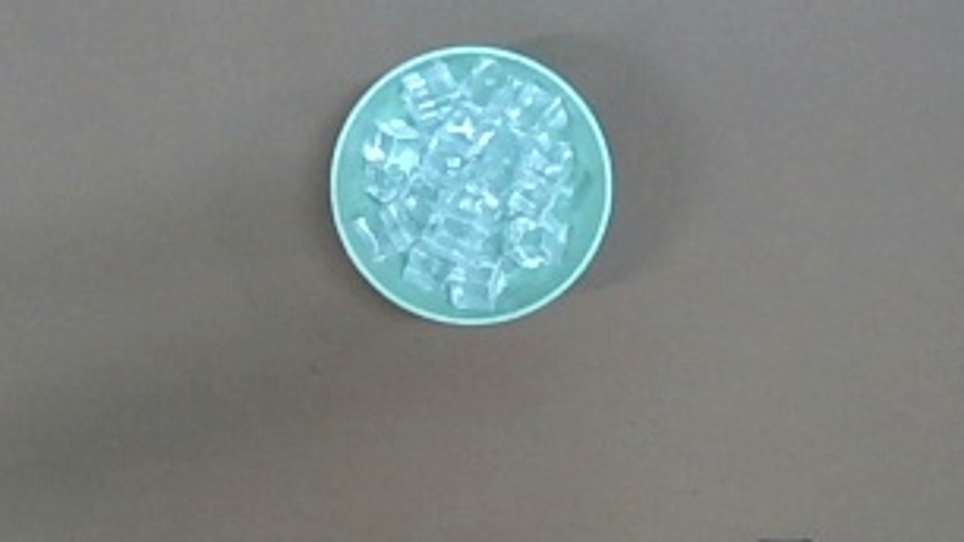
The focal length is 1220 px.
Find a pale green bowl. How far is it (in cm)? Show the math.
Location: (530, 291)
Opposite edges: (332, 185), (612, 185)
Span in pixels = 612 − 332 = 280 px
Real span ≈ 13.5 cm
Depth = focal length × real span ÷ span in pixels = 1220 × 13.5 ÷ 280 = 58.8 cm
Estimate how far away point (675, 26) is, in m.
0.619
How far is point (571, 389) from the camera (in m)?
0.642
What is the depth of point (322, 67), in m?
0.624
